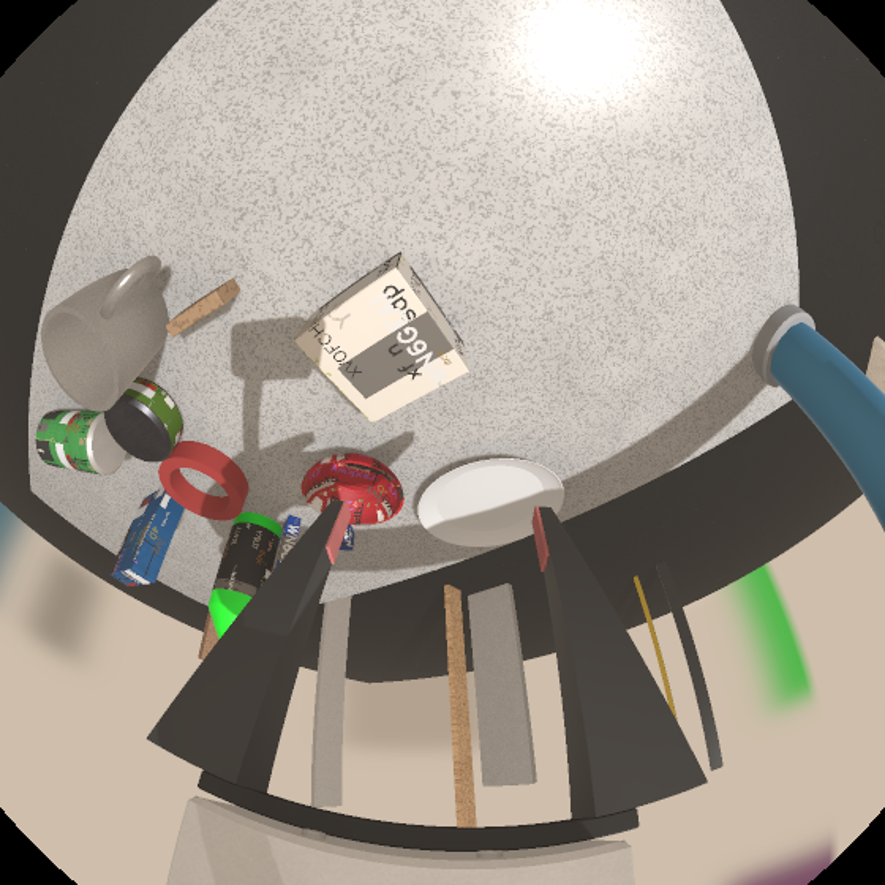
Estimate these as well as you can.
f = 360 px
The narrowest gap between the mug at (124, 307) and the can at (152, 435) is 2.1 centimetres.
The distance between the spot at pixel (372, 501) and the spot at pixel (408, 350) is 18.8 centimetres.
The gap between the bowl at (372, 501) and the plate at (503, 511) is 2.6 centimetres.
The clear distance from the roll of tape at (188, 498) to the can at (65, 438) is 4.6 centimetres.
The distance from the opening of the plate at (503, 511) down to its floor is 1.0 centimetres.
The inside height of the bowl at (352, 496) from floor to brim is 2.8 centimetres.
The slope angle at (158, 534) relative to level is 90°.
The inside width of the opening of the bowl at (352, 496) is 8.9 centimetres.
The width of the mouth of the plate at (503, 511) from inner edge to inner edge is 15.4 centimetres.
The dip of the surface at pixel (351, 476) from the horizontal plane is 0°.
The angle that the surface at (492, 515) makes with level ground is 0°.
